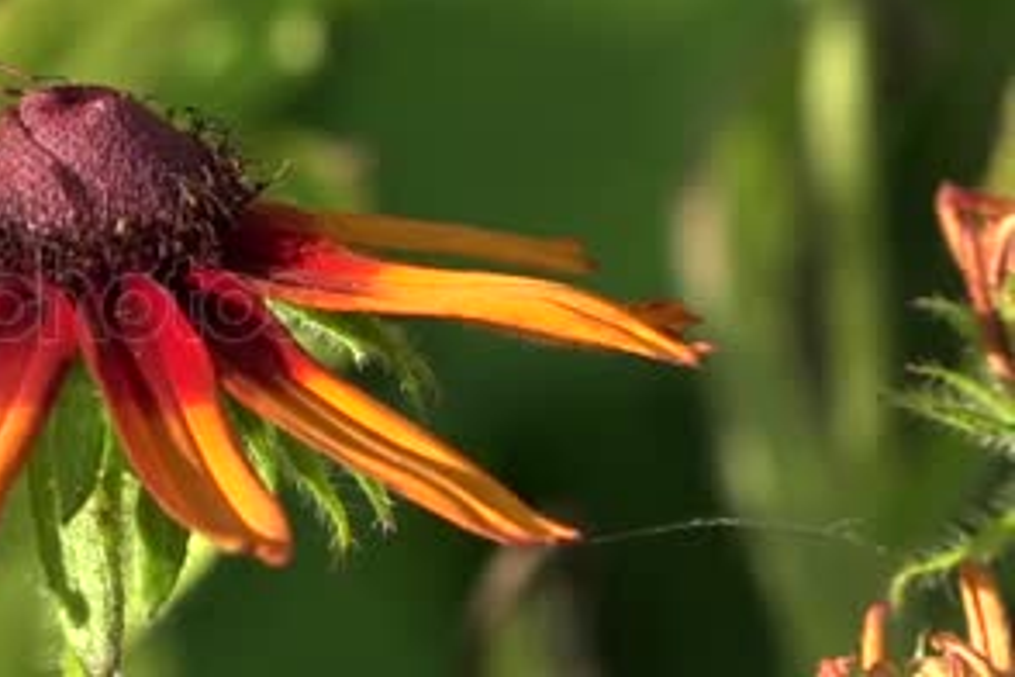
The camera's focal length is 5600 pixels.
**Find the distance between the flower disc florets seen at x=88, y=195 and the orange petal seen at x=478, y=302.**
2.8 centimetres.

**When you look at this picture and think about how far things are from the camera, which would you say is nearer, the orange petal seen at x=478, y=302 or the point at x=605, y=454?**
The orange petal seen at x=478, y=302.

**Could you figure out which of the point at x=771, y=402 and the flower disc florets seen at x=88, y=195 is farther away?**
The point at x=771, y=402.

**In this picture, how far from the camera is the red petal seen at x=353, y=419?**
32.7 centimetres.

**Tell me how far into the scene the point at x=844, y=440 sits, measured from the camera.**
48.3 centimetres.

